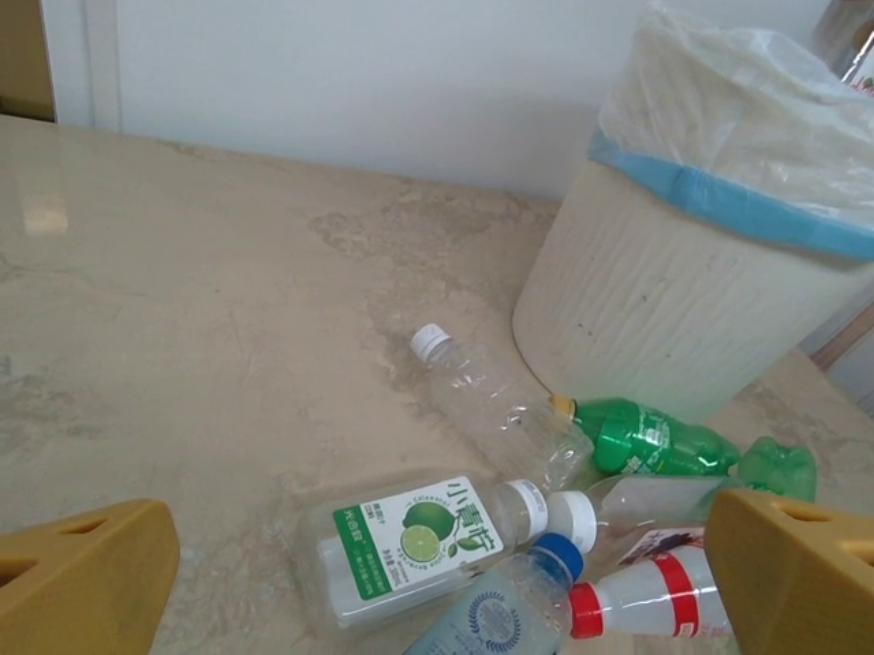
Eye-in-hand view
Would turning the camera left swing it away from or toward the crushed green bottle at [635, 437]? away from
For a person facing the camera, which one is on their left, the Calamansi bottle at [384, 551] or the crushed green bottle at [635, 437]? the crushed green bottle
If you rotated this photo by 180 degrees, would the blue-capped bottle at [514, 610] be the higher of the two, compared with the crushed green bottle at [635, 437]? yes
